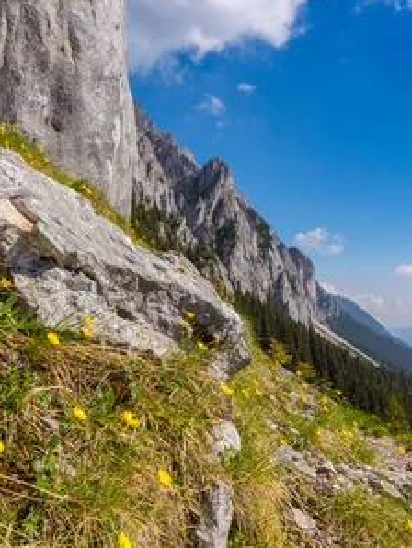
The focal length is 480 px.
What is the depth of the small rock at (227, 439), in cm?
409.4
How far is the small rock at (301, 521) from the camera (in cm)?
440.6
